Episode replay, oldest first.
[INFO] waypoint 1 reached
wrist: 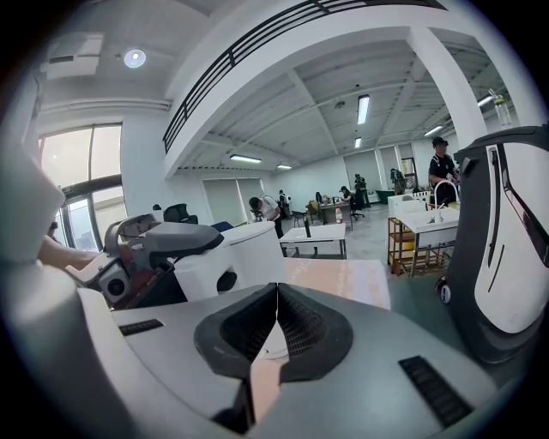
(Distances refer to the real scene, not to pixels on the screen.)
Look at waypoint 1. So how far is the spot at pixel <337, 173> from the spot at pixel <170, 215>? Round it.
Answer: The distance from the spot at pixel <337, 173> to the spot at pixel <170, 215> is 5.5 m.
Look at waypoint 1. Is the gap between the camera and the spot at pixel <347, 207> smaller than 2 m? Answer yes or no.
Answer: no
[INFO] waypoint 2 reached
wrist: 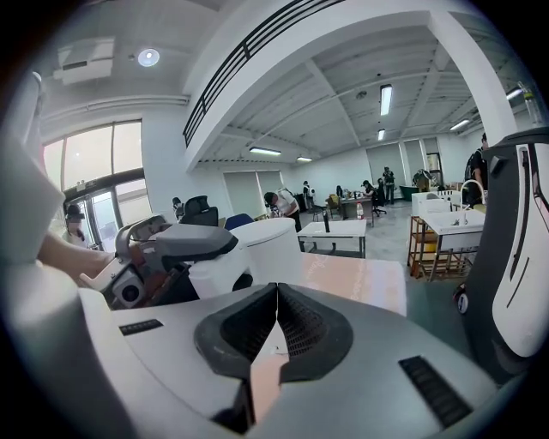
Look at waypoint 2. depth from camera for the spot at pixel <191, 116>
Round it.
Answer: The spot at pixel <191, 116> has a depth from the camera of 2.5 m.
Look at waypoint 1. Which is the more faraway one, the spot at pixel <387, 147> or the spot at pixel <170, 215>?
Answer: From the camera's viewpoint, the farther of the spot at pixel <387, 147> and the spot at pixel <170, 215> is the spot at pixel <387, 147>.
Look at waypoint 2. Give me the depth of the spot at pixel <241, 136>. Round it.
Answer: The distance between the lens and the spot at pixel <241, 136> is 2.5 m.
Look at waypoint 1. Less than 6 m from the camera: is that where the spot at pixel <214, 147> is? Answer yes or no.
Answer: yes
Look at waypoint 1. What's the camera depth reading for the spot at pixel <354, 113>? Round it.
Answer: The spot at pixel <354, 113> sits 2.3 m from the camera.
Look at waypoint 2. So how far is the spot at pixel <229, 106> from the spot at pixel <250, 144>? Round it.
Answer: The distance from the spot at pixel <229, 106> to the spot at pixel <250, 144> is 1.7 m.
